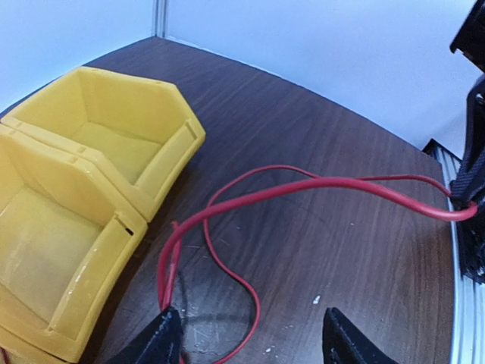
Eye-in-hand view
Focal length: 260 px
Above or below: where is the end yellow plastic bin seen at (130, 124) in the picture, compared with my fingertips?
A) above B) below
A
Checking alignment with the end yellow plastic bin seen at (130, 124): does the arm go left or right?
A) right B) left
B
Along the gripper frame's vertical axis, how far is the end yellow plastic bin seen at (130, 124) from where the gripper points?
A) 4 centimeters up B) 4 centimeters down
A
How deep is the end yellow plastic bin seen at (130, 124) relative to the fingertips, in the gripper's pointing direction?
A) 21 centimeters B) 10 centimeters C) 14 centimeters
A
